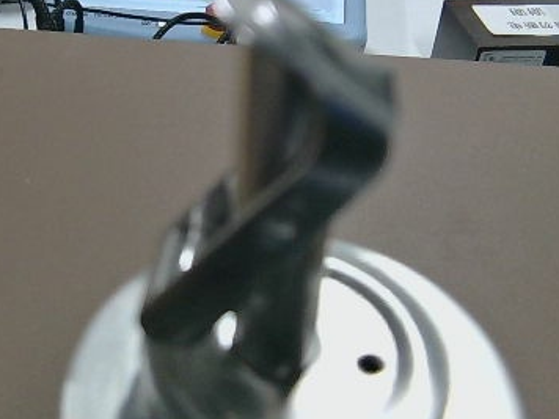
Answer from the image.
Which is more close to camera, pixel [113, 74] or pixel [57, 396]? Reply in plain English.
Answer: Pretty sure it's pixel [57, 396].
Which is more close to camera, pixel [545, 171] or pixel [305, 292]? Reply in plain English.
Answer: Pretty sure it's pixel [305, 292].
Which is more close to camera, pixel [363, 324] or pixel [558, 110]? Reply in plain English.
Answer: Pretty sure it's pixel [363, 324].
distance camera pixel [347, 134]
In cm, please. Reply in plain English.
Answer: About 6.3 cm.
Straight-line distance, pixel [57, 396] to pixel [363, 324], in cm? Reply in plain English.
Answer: I'd say 20.7 cm.
